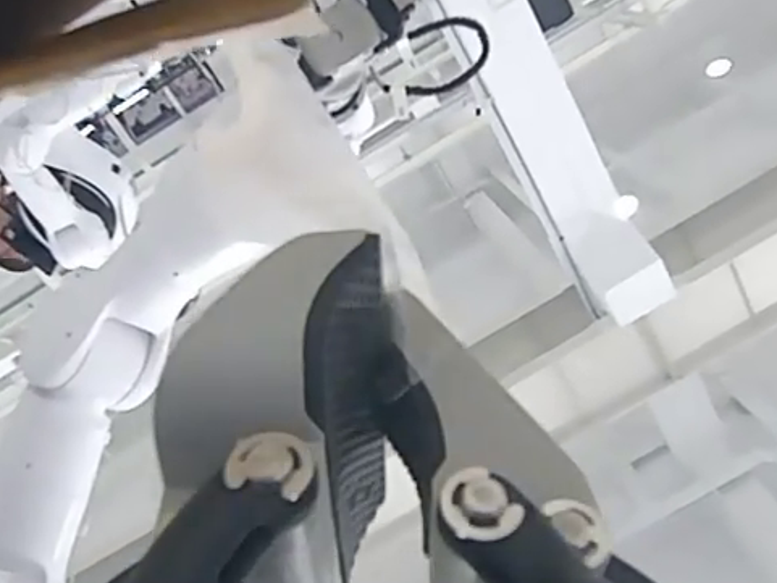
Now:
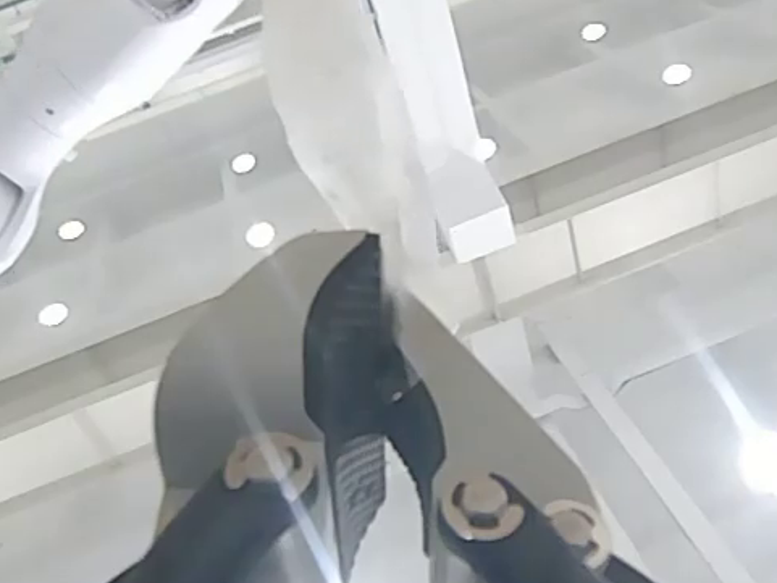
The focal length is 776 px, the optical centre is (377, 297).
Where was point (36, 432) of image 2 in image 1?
hidden
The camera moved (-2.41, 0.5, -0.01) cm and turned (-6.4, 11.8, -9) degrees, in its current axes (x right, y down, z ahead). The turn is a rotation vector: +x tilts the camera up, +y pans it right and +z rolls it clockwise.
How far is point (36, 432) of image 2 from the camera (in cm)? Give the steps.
Same point in image 1: hidden, so can't triangulate
Depth ~ 562.3 cm
